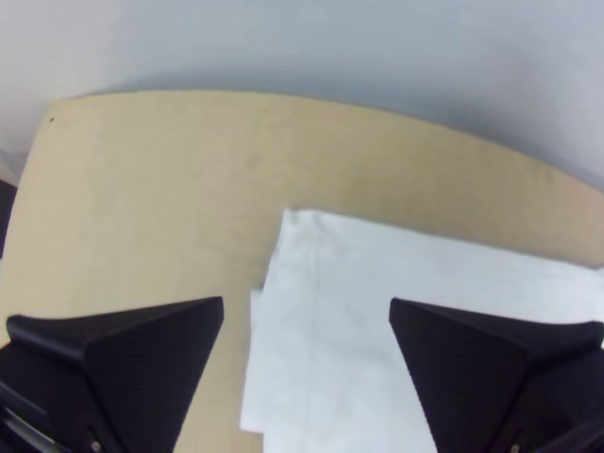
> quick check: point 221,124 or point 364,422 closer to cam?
Point 364,422
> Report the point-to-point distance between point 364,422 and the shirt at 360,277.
4.3 inches
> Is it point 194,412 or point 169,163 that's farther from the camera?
Point 169,163
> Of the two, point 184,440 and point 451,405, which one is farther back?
Point 184,440
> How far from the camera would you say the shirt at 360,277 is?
8.0 inches
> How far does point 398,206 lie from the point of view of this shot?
8.5 inches
